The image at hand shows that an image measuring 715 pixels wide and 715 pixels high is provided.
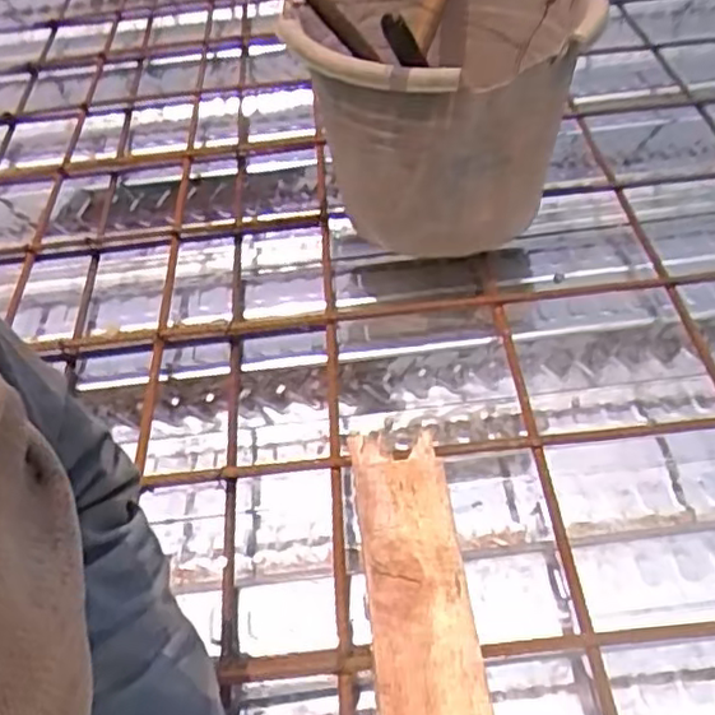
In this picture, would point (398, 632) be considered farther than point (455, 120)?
No

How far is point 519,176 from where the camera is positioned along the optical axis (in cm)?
63.0

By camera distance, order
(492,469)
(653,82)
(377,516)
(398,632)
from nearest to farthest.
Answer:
(398,632)
(377,516)
(492,469)
(653,82)

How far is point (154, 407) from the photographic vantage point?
0.696 meters

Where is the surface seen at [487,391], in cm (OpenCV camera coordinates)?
(11.6, 3.1, 68.7)

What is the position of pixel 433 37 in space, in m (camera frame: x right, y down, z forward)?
(0.071, -0.295, 0.706)

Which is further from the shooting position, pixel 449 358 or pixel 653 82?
pixel 653 82

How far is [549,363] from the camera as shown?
0.693m

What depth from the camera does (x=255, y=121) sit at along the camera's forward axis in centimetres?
106.1

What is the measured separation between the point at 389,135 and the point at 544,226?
311 millimetres

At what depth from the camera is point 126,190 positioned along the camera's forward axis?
3.046 feet

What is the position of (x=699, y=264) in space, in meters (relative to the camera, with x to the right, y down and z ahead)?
(0.315, -0.086, 0.710)

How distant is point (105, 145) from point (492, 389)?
23.60 inches

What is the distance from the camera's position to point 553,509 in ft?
1.793

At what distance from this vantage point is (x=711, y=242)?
2.468ft

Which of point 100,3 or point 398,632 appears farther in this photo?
point 100,3

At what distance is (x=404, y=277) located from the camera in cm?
77.1

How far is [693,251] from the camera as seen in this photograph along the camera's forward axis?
74.3 cm

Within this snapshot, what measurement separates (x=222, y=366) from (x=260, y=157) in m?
0.306

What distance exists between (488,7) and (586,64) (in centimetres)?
31.8

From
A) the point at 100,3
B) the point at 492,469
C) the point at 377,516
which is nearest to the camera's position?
the point at 377,516

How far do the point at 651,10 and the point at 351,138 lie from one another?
0.676 metres

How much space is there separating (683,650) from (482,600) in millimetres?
126
